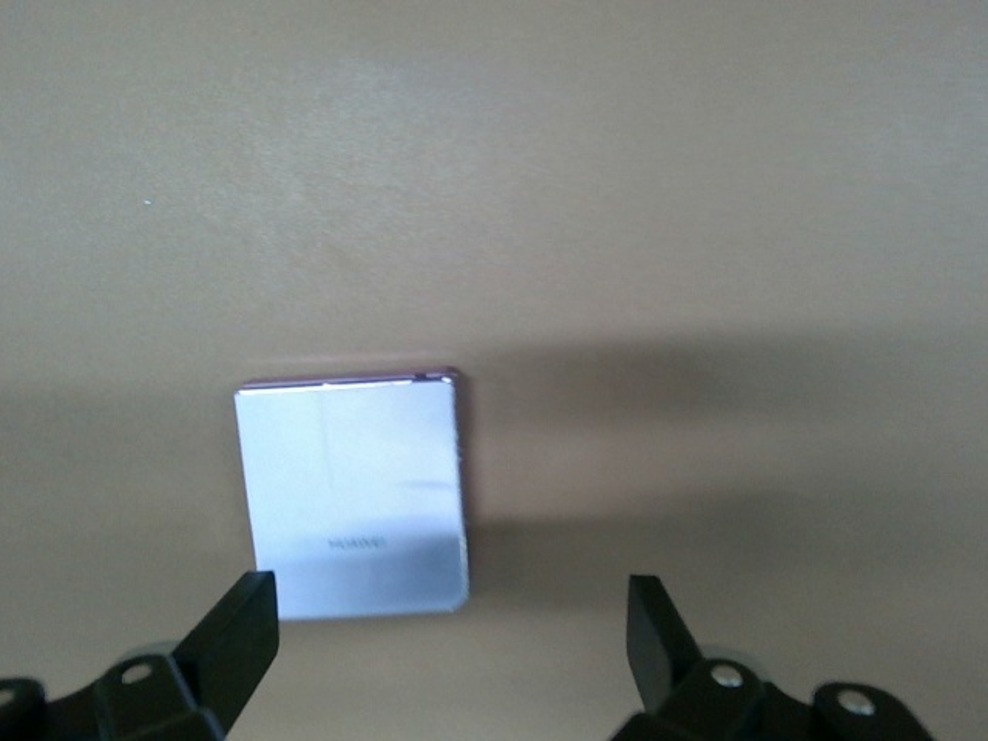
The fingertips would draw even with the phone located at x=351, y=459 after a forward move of 1.8 inches.
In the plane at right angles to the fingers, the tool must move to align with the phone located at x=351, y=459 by 1.5 inches left and 1.0 inches up.
